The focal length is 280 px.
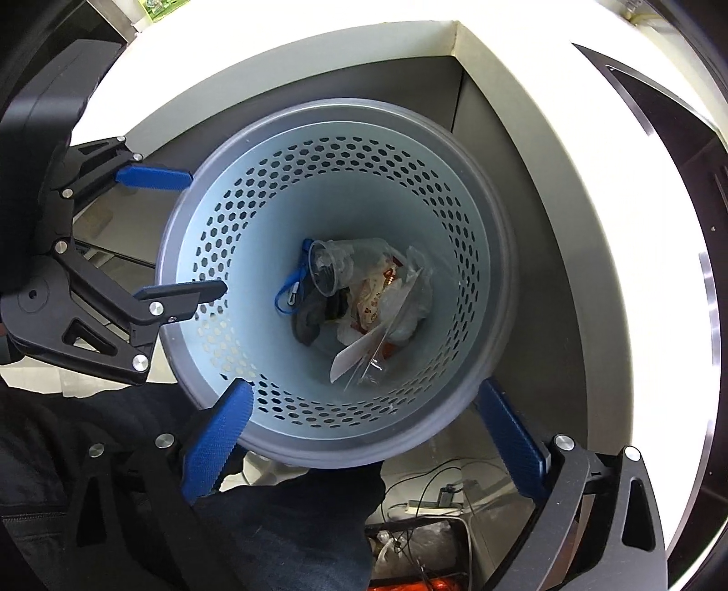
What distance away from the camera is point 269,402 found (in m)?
0.21

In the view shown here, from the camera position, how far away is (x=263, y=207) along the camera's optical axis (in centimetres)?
26.6

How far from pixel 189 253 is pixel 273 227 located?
11.8 cm

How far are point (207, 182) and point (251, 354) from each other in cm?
16.9

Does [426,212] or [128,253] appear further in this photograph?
[128,253]

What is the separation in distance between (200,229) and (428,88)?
236 mm

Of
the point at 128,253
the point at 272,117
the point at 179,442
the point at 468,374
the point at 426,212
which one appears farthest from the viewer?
the point at 128,253

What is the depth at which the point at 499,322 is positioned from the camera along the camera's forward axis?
0.15m

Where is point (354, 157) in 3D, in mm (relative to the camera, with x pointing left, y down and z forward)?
(11, -142, 232)

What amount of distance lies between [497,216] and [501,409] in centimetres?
11.5

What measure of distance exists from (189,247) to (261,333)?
0.13 metres

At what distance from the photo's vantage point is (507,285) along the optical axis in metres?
0.15

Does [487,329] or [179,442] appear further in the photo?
[487,329]

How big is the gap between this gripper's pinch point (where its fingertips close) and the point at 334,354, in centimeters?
28.1

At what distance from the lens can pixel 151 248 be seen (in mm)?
338

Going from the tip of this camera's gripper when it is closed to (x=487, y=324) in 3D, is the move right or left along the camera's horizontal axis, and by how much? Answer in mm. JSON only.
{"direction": "right", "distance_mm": 71}

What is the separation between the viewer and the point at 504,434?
3.29 inches

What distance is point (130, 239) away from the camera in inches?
11.20

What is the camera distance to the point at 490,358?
0.14 m

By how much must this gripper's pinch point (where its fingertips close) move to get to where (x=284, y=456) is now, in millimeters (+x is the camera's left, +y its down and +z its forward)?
(53, 56, 25)

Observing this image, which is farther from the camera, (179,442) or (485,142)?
(485,142)

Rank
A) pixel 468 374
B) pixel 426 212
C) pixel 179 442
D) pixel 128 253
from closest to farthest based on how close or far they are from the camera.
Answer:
pixel 179 442 < pixel 468 374 < pixel 426 212 < pixel 128 253

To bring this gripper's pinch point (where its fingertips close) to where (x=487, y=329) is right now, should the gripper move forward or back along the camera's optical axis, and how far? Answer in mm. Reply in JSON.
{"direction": "forward", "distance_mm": 23}

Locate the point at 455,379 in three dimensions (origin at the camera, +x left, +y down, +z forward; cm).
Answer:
(-5.3, 4.1, 15.6)

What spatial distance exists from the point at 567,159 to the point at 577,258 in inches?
1.80

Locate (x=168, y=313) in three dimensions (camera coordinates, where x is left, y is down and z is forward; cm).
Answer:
(9.4, 0.2, 11.0)

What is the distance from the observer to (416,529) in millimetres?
719
